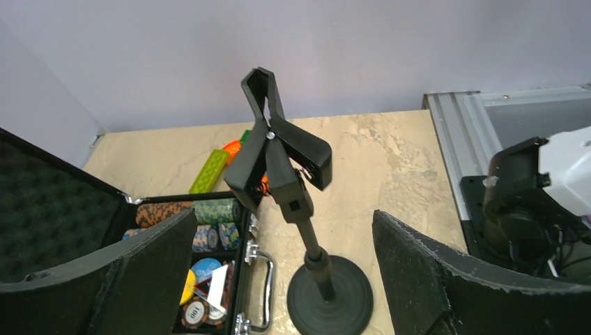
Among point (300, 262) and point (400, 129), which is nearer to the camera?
point (300, 262)

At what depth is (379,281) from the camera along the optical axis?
1.270ft

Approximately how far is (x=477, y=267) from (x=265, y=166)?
9.8 cm

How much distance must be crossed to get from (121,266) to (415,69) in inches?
21.88

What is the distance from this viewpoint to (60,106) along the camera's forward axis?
24.20 inches

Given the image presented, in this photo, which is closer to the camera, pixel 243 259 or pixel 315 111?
pixel 243 259

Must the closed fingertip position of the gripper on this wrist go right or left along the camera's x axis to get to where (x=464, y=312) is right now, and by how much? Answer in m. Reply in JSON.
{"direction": "right", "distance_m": 0.046}

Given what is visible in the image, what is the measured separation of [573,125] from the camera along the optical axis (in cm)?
47.9

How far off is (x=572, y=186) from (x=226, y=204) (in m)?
0.39

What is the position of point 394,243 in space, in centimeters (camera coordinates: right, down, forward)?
(3.7, 2.8, 11.5)

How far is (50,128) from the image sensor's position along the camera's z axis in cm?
59.3

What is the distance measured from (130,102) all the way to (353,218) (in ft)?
1.76

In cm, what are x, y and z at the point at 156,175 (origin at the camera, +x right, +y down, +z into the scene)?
(-27.7, 1.0, 57.4)

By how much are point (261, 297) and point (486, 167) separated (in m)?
0.39

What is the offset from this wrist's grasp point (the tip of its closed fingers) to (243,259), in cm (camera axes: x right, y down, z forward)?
(-6.7, 9.5, 24.8)

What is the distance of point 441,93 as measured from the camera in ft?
1.87

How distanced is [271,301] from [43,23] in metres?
0.61

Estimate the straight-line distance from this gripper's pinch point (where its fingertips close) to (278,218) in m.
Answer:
0.33

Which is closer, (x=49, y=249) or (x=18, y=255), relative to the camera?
(x=18, y=255)

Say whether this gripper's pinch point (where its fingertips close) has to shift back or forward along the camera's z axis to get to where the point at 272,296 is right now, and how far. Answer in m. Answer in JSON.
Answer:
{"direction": "forward", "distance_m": 0.249}

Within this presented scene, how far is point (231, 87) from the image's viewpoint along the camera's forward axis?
0.59 meters

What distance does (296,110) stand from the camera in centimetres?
62.4

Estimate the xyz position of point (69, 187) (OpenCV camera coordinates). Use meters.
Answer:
(-0.335, 0.025, 0.430)

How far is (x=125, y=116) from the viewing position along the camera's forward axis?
2.236 feet

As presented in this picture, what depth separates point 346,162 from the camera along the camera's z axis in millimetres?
515

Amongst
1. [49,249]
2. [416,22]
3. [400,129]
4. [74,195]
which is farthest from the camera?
[400,129]

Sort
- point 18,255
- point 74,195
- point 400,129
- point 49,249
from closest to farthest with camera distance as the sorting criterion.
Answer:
point 18,255, point 49,249, point 74,195, point 400,129
